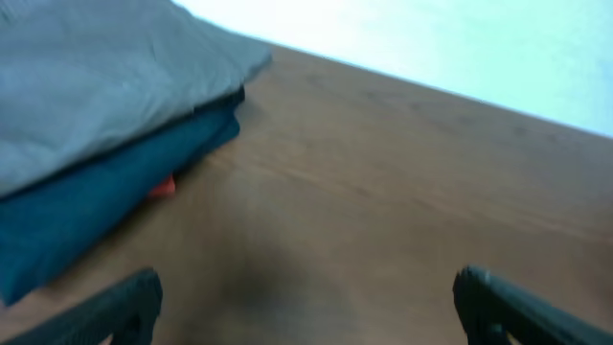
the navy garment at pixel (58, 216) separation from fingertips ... 19.5 centimeters
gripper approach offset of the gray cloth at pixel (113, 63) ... 16.5 centimeters
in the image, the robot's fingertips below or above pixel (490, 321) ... above
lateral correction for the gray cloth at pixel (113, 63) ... left
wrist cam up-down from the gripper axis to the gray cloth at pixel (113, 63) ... up 4.5 centimeters
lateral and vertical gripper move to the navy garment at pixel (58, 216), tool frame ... left 16.3 centimeters, down 4.2 centimeters
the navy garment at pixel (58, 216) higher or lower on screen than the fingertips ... higher
